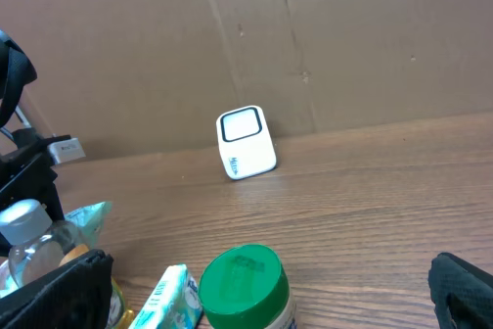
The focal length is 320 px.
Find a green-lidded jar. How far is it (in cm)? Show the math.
Pixel: (246, 296)
Edge pixels: (200, 286), (289, 286)
Size in the image = 289 - 200 = 89 px
Physical size: about 6.7 cm
Depth = focal length * physical size / size in the image = 320 * 6.7 / 89 = 24.1 cm
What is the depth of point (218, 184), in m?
0.56
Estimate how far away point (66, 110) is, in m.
0.86
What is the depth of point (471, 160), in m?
0.44
